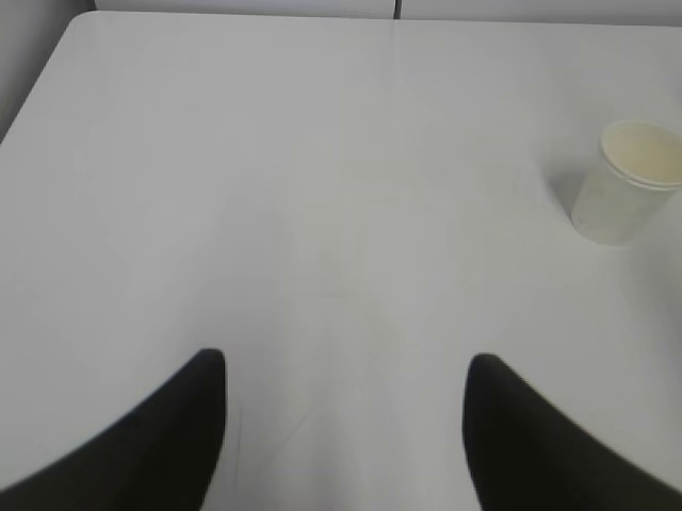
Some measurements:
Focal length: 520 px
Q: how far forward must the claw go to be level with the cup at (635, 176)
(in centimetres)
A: 27.5 centimetres
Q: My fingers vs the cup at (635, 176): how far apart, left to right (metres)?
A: 0.210 metres right
